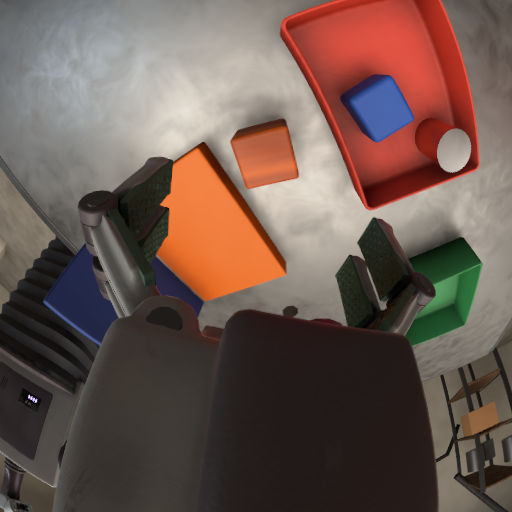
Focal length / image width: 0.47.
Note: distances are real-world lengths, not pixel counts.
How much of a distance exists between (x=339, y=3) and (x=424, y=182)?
0.214 m

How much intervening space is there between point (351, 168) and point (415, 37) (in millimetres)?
185

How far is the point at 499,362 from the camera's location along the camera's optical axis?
4.912ft

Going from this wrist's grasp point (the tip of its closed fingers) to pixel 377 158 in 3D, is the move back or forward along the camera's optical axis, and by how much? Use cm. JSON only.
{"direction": "forward", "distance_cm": 11.6}

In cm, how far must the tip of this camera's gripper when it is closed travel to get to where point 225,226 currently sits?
17.8

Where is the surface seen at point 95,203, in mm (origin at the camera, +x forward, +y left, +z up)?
(70, 56, 18)

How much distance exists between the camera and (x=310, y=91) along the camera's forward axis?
8.37 inches

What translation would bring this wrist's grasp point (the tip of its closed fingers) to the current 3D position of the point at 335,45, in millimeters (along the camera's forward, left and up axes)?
(36, -75, 197)

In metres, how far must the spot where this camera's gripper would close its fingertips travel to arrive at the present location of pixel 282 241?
0.222

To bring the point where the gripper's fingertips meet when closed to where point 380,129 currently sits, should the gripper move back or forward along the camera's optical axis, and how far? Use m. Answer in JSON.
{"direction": "forward", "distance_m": 0.055}

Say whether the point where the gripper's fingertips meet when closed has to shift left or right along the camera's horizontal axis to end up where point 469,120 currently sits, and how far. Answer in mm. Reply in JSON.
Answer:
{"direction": "right", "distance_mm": 234}

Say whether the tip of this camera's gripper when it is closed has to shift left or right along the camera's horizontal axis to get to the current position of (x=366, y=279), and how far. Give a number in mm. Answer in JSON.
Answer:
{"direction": "right", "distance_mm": 58}

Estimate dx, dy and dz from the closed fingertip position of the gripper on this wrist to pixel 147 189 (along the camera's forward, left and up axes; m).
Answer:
(-0.043, 0.052, 0.010)

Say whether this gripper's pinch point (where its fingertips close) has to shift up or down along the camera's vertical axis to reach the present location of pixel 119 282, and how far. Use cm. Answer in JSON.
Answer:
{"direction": "down", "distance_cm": 2.5}

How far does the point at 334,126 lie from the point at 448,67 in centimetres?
16.9

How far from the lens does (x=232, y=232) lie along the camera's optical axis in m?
0.312

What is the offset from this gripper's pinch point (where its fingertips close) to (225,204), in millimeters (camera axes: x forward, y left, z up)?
(150, 43, 44)

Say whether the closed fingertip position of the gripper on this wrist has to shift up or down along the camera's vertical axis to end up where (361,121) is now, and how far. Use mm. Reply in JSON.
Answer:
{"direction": "up", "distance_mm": 111}

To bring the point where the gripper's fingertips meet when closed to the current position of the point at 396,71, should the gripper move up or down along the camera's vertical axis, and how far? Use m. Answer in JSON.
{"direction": "up", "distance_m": 0.183}

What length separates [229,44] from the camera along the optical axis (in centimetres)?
18.2
